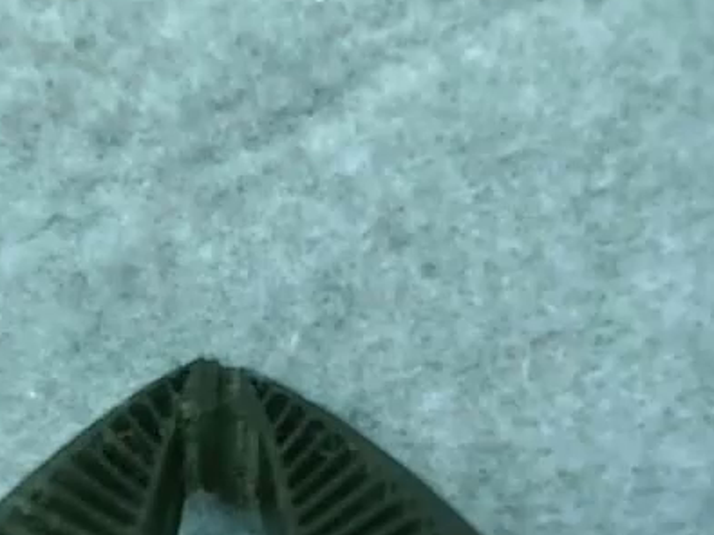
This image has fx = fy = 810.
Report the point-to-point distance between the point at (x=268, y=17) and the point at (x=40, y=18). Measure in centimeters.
3.2

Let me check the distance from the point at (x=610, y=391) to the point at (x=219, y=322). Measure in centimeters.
5.5

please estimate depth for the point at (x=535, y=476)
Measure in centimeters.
11.8

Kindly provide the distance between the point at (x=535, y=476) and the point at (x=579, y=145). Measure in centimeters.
4.6

